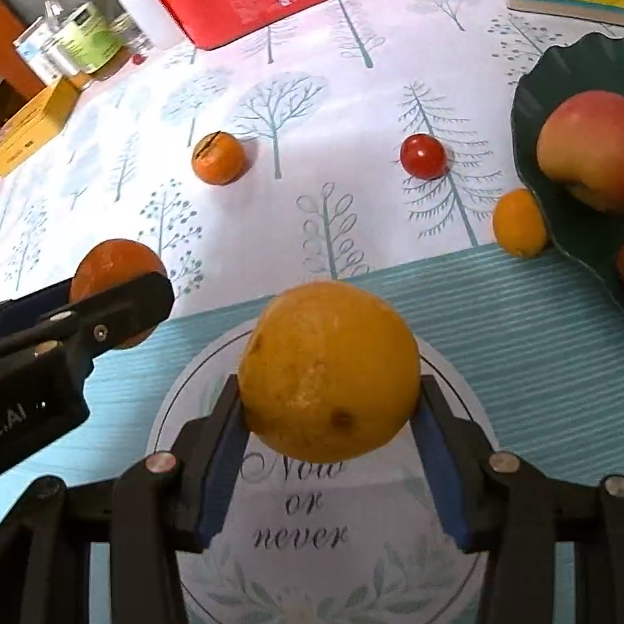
A shout from the camera bounces off each object. Which of the big yellow fruit near (330, 365) or the cherry tomato near (423, 155) sends its echo back slower? the cherry tomato
Would shoving the cherry tomato near (423, 155) rightward bring it closer to the middle of the picture? no
Dragging both straight at the camera, does the cherry tomato near (423, 155) reach it before the big yellow fruit near (330, 365)? no
